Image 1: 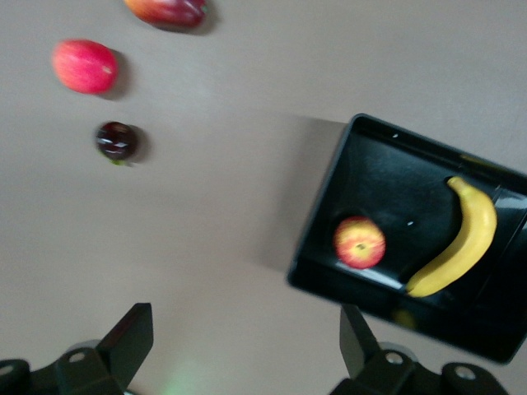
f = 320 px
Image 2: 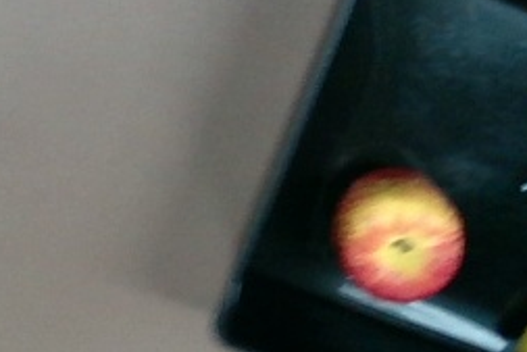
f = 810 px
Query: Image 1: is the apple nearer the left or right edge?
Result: right
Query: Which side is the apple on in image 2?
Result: right
